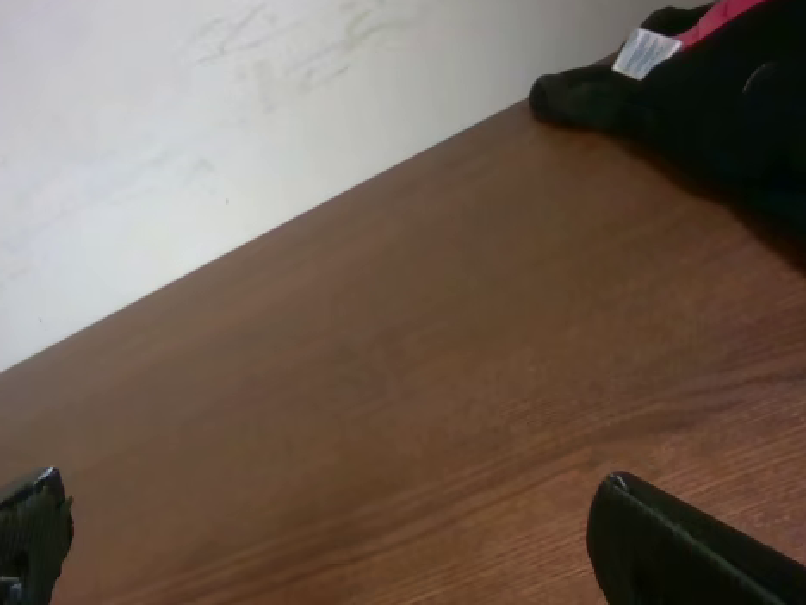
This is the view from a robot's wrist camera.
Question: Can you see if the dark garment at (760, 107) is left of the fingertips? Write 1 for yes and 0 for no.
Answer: 0

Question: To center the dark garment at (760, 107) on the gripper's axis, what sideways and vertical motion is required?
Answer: 0.245 meters to the right, then 0.036 meters up

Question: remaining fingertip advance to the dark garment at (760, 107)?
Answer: 0.262 meters

